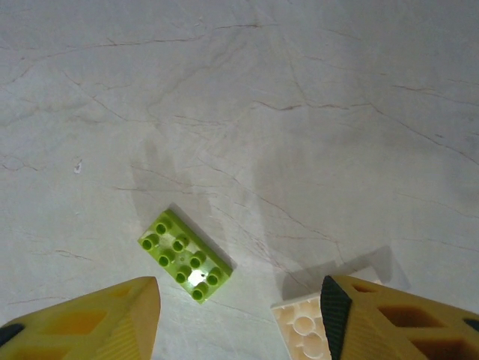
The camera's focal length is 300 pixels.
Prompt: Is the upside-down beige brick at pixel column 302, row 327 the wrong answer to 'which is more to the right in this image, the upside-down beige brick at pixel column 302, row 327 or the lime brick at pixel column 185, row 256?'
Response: no

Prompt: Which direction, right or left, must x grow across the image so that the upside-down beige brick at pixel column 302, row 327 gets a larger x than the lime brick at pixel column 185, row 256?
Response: right

